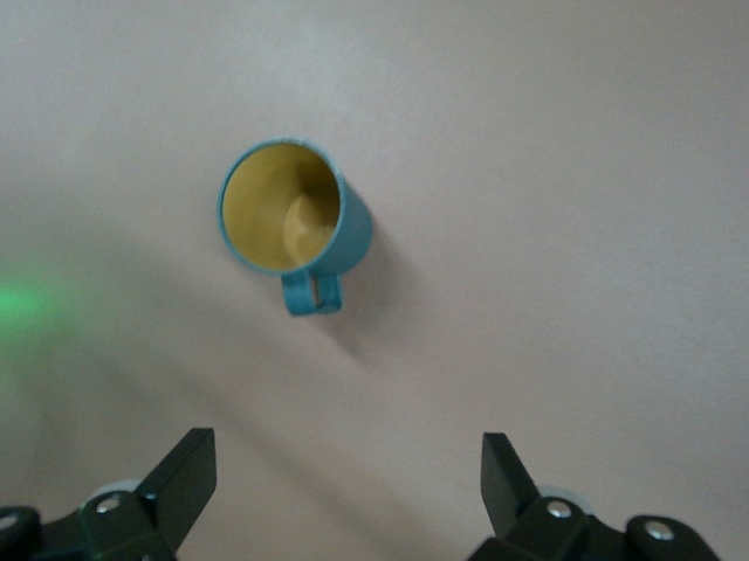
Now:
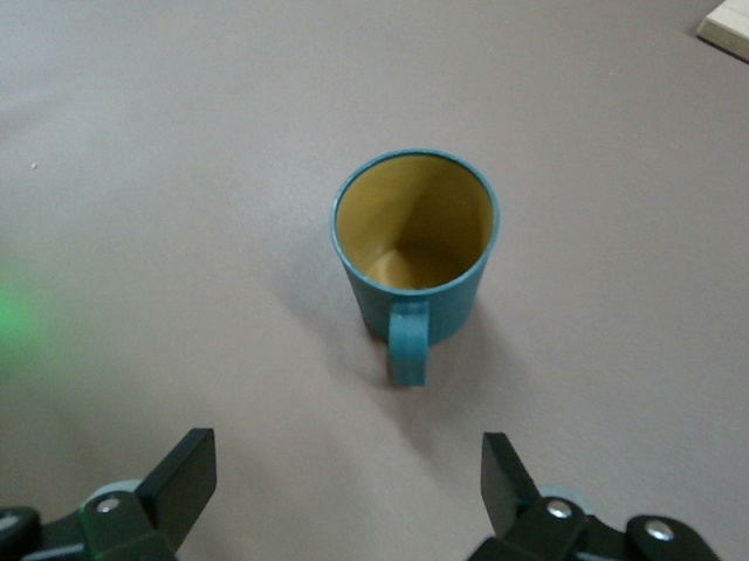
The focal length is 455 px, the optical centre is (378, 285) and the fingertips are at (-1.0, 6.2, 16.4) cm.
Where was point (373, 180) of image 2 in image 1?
[244, 174]
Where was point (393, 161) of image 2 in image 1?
[249, 159]
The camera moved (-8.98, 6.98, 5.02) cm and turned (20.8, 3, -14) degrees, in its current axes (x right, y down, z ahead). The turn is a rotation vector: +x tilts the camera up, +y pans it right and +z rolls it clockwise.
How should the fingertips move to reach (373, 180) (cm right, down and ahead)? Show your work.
Same point in image 1: (244, 174)
Lens distortion: small
Without the rotation = (244, 174) rotated by (-20.8, -3, 14) degrees = (233, 308)
Disparity in x = 233 - 373 = -140 px
Pixels from centre = 233 - 378 = -145 px
Depth = (focal length · move right - pixels from centre · move ahead) / disparity = (455 · (-8.98) - (-145) · 5.02) / (-140) = (-4085.9 - (-727.9)) / (-140) = -3358 / (-140) = 24.0 cm
Right of the camera = (x - centre x) · depth / focal length = (373 - 378) · 24.0 / 455 = -0.3 cm
Down from the camera = (y - centre y) · depth / focal length = (180 - 285) · 24.0 / 455 = -5.5 cm
From the fingertips = (right, down, depth) - fingertips = (-0.3, -5.5, 24.0) - (-1.0, 6.2, 16.4) = (0.7, -11.7, 7.6) cm
Between the fingers? no
